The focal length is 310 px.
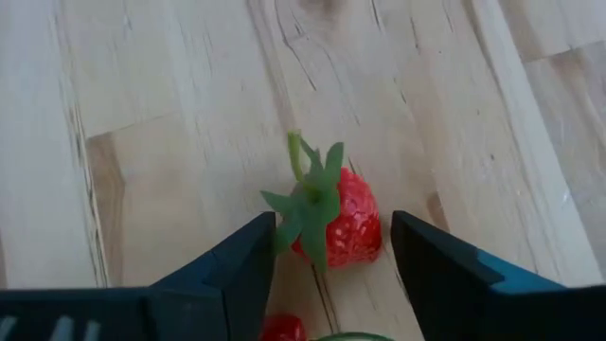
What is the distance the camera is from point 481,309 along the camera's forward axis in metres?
0.059

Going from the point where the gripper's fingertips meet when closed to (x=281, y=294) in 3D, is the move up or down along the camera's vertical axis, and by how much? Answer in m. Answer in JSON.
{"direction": "down", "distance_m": 0.027}

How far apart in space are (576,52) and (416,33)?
0.192ft

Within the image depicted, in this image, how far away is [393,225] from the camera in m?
0.103

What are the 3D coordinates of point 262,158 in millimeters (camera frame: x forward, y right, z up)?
(120, -18, 5)

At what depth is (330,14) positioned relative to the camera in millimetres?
124

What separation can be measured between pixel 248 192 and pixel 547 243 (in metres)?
0.110

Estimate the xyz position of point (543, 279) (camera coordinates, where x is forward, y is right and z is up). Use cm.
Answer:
(6.0, 4.7, -2.1)

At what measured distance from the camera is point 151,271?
12.0 centimetres

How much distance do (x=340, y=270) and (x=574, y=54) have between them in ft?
0.388

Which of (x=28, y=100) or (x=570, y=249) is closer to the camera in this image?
(x=570, y=249)

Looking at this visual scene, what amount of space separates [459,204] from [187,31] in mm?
129

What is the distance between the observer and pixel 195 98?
0.125 meters

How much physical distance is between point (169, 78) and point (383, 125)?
90mm

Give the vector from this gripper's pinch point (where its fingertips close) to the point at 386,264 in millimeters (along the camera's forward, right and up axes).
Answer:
(3, 18, -16)

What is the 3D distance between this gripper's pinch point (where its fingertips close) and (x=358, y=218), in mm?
16

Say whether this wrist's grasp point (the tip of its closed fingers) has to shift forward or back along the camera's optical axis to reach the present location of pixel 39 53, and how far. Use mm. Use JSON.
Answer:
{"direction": "forward", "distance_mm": 25}

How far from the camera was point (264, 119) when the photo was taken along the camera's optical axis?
0.399 feet

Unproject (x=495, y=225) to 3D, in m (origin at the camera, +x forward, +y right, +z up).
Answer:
(0.110, 0.068, -0.020)

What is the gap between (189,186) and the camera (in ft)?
0.399

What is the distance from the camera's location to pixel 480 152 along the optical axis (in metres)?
0.113

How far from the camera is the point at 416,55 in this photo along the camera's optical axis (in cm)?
11.9

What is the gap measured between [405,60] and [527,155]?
0.057m
